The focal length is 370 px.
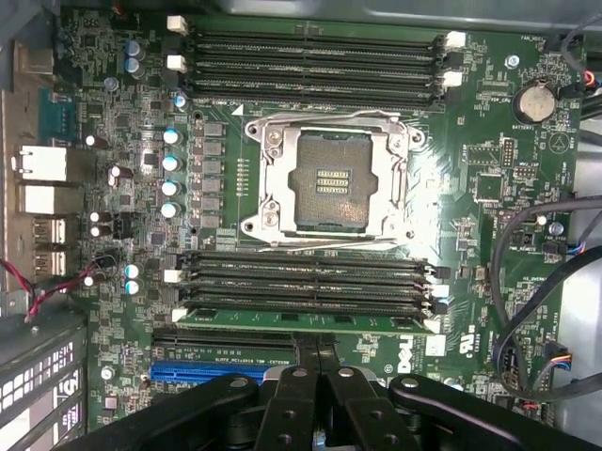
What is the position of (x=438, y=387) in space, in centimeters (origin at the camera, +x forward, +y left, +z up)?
(9.7, -3.6, -4.2)

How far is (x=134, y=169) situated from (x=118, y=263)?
0.056m

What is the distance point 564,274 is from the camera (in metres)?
0.205

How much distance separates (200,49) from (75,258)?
140 millimetres

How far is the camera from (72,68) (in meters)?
0.202

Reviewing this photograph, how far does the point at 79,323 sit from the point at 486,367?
0.245 m

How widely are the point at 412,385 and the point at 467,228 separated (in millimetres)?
144

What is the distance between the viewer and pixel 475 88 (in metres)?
0.211

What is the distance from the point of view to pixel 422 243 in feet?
0.715

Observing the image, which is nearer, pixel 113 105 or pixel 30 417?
pixel 30 417

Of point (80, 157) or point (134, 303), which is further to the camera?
point (134, 303)

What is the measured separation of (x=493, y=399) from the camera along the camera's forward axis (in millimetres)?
225

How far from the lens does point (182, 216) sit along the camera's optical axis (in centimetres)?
21.6

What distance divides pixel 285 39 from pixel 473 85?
0.363 feet

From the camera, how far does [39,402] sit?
0.184m

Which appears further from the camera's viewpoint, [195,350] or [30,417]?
[195,350]

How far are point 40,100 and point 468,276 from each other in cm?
26.1

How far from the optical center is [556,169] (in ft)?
0.707

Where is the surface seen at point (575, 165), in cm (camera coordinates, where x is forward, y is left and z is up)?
(21.5, -16.2, 3.8)

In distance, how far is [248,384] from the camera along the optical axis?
3.85 inches

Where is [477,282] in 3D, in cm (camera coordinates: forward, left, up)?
(22.0, -10.6, -3.1)
